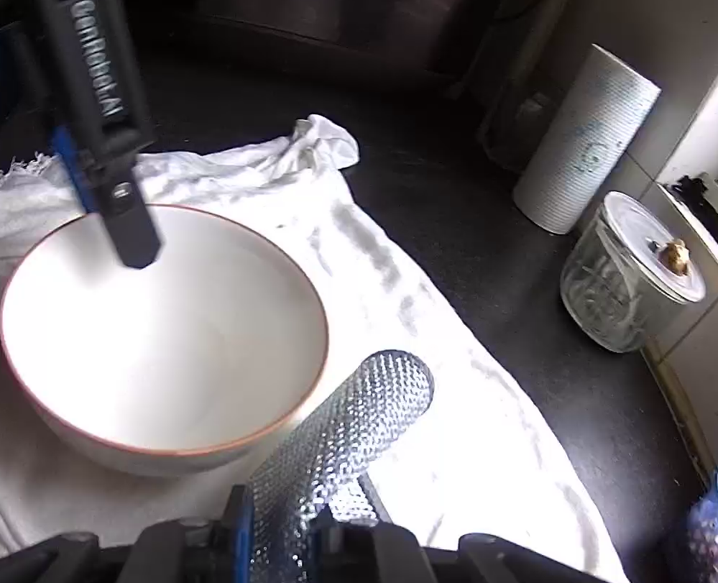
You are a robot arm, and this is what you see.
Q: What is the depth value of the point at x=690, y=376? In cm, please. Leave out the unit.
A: 37.5
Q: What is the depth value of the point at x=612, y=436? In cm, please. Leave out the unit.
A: 32.1
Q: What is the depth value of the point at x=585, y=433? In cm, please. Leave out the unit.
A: 31.2
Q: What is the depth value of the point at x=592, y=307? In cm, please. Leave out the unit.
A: 38.3
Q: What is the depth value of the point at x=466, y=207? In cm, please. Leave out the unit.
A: 46.2
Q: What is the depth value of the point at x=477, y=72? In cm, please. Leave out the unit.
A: 63.0
